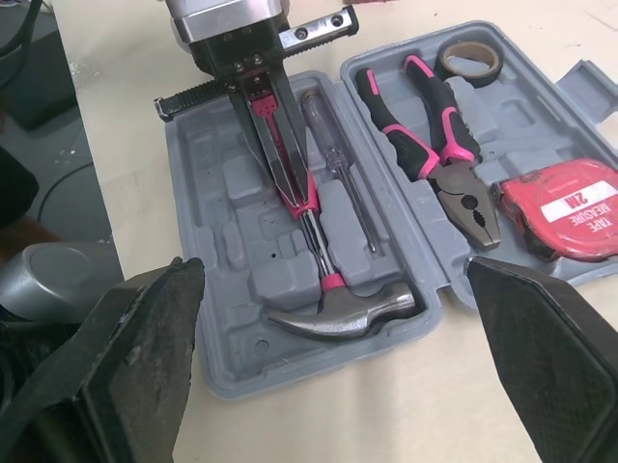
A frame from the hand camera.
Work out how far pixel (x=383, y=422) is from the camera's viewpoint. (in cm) approx. 17.9 centimeters
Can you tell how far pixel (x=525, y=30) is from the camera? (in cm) approx. 29.0 centimeters
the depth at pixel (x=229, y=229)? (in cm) approx. 22.2 centimeters
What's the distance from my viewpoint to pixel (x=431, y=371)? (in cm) approx. 18.6 centimeters
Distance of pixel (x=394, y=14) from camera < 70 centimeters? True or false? true
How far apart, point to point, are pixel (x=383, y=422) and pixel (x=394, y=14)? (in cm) approx. 31.2 centimeters
